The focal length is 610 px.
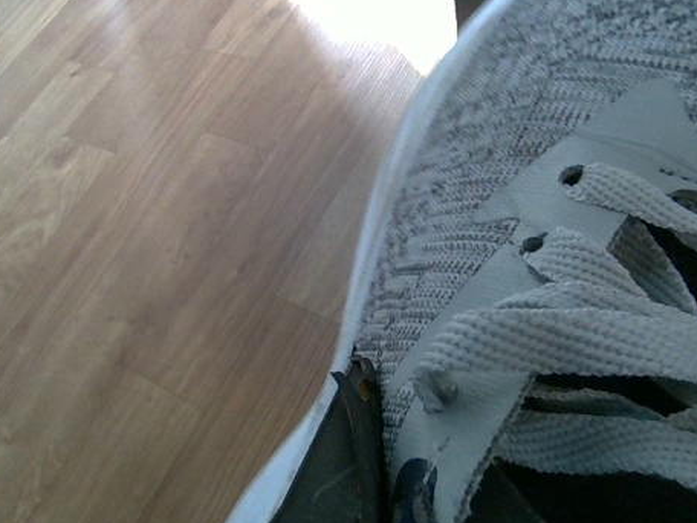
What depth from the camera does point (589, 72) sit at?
11.1 centimetres

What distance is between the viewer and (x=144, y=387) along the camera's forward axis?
0.624 meters

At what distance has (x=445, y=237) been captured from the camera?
0.358ft

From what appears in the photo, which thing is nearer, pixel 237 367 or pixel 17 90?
pixel 237 367

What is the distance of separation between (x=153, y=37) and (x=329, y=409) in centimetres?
97.3

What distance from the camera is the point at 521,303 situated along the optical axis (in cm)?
8.0

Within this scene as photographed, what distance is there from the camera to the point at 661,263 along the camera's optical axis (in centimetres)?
9.5

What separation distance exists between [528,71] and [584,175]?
35 mm

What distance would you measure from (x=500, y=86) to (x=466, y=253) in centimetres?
3.7

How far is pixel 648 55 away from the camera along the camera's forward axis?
10.7 cm

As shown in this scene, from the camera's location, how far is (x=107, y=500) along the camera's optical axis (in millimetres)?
576

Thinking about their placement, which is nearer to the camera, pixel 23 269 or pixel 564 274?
pixel 564 274

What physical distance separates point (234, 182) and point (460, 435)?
68.6 centimetres

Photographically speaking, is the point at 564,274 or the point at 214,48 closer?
the point at 564,274

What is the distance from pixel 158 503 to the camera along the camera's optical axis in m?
0.563

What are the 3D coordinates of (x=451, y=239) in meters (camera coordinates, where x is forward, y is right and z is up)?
(0.112, 0.019, 0.004)

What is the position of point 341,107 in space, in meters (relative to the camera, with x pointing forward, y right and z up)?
(0.756, -0.009, 0.191)

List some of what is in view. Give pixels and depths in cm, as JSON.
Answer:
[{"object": "matching grey knit sneaker", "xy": [628, 71], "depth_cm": 10.8}, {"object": "pale wood-plank floor", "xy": [64, 254], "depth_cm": 74.4}]
